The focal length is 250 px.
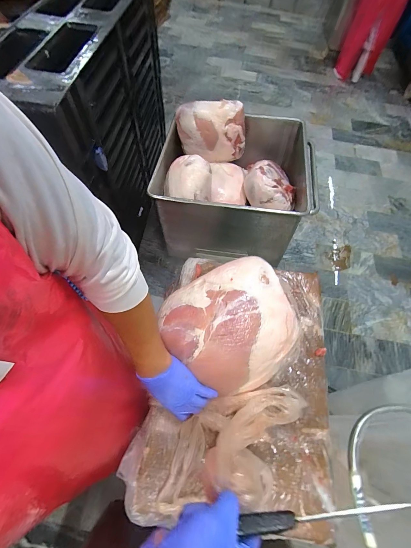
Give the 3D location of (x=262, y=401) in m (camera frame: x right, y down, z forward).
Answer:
(0.121, 0.270, 0.536)

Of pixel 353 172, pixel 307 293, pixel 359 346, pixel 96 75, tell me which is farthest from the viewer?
pixel 353 172

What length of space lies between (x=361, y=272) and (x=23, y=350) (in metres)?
1.715

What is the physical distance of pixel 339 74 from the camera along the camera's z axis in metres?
2.105

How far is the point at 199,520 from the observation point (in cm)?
27.2

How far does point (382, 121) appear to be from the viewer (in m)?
1.917

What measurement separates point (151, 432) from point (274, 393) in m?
0.279

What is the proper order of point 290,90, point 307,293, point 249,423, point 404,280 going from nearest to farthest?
1. point 249,423
2. point 307,293
3. point 404,280
4. point 290,90

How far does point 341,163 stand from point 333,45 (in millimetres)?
1073

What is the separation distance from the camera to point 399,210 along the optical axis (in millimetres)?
1676

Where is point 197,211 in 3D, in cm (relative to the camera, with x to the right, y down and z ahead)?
(-3.1, -25.8, 102.5)

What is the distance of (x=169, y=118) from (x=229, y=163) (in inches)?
62.21

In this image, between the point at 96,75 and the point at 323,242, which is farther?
the point at 323,242

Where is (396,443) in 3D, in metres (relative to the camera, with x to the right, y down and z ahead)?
(0.530, 0.469, 0.695)

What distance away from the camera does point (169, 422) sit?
55.0cm

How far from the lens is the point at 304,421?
56.1cm

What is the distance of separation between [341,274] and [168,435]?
1.381 metres

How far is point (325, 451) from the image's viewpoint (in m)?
0.530

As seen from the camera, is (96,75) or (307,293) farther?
(96,75)

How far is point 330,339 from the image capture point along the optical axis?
1.379 m

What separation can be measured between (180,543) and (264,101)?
2815 millimetres

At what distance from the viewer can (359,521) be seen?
472mm

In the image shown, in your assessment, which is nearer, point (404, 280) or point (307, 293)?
point (307, 293)
